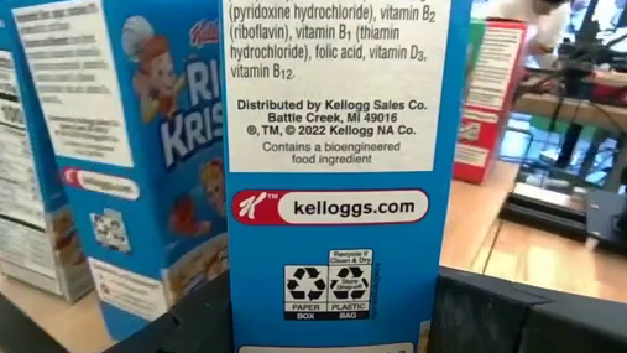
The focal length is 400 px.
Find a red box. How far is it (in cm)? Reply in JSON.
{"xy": [500, 69], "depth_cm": 28.5}
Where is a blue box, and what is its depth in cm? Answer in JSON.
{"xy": [344, 53], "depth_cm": 6.6}
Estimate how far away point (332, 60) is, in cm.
6.6
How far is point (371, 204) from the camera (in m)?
0.074
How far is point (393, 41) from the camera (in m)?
0.066
